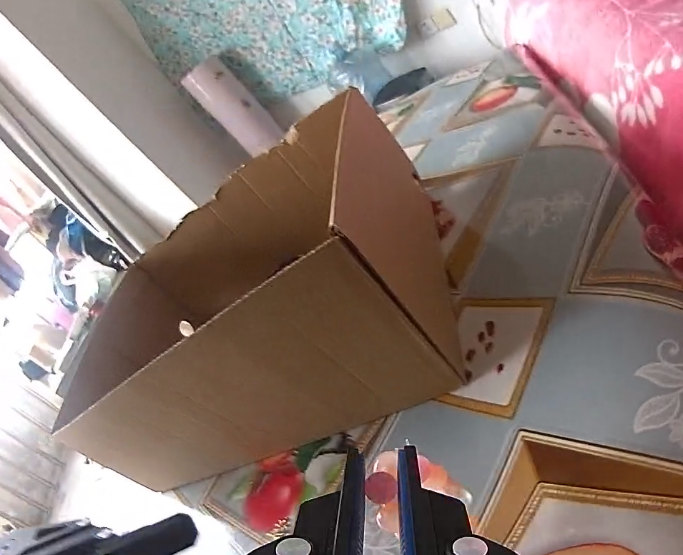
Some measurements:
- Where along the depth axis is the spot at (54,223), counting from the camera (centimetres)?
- 203.8 cm
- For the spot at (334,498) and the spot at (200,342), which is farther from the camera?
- the spot at (200,342)
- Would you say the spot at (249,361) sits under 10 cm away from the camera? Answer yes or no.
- no
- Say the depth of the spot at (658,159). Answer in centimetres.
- 24.5 cm
